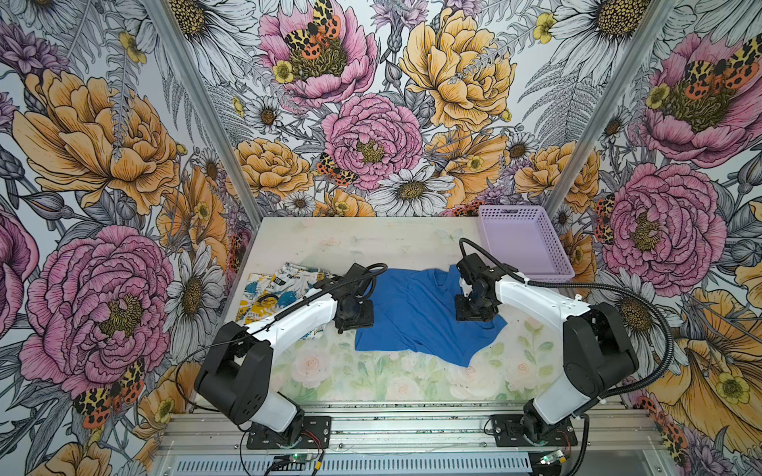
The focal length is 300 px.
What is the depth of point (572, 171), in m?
1.070
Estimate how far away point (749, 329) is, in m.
0.570
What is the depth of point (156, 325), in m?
0.732
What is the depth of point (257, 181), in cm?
113.3
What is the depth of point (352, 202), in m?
1.219
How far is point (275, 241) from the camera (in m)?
1.165
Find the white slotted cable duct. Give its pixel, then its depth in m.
(174, 465), 0.719 m
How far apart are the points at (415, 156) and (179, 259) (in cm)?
78.3
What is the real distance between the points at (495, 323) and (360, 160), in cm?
70.5
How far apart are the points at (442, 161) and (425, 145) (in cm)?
9.4
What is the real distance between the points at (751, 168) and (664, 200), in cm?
18.1
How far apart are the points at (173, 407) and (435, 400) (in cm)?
68.6
